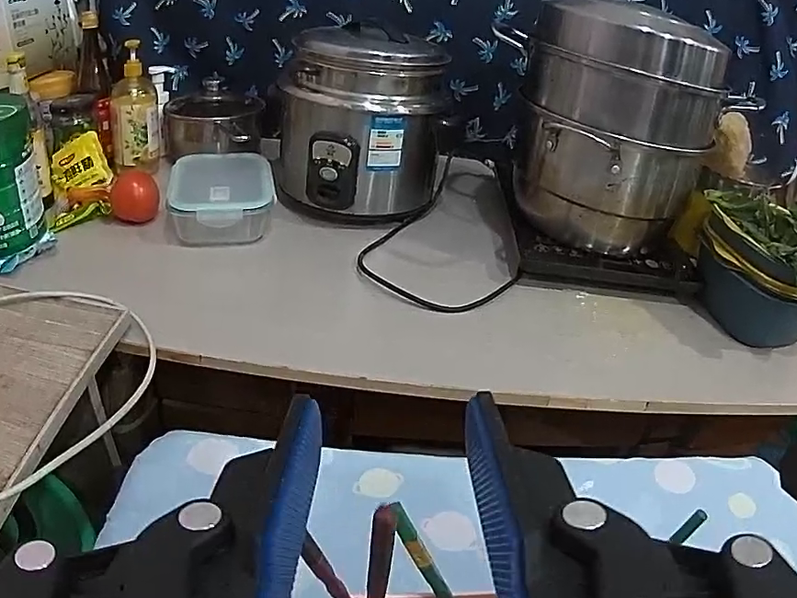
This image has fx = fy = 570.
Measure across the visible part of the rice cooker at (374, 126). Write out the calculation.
Actual size ~ 22.6 cm
Endpoints: (281, 111), (437, 137)
Size in pixels = sqrt((437 - 281)**2 + (137 - 111)**2) = 158 px
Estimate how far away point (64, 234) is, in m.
0.72
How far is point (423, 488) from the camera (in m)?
0.48
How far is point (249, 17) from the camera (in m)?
0.97
